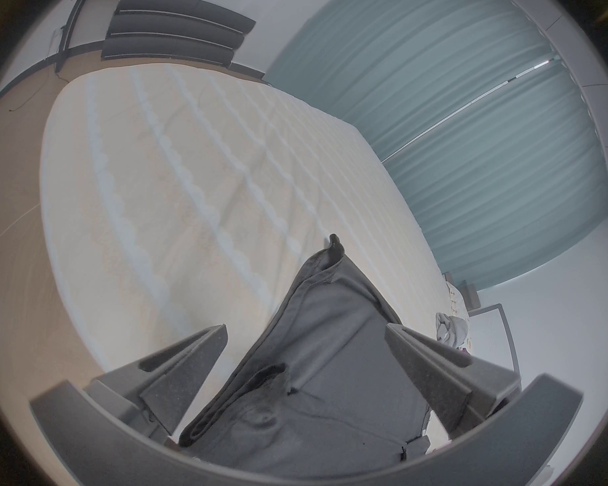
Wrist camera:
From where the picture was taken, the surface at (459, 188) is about 111.2 cm away.
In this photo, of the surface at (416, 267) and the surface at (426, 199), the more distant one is the surface at (426, 199).
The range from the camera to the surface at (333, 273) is 23.3 cm.
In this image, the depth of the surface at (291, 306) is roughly 18.3 cm.
